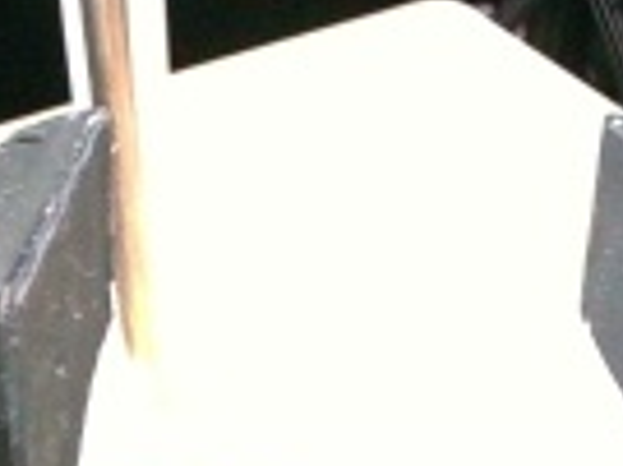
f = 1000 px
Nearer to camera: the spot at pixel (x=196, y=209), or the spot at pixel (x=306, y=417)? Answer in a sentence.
The spot at pixel (x=306, y=417) is in front.
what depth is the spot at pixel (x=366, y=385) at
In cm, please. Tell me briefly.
Roughly 44.0 cm.
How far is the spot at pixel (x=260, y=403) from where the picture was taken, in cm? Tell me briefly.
Approximately 43.1 cm.
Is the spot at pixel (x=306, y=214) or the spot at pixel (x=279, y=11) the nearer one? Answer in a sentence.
The spot at pixel (x=306, y=214) is in front.
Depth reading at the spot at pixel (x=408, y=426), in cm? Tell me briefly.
Depth: 42.5 cm.
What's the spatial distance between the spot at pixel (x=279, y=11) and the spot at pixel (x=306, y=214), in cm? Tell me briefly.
75.7 cm
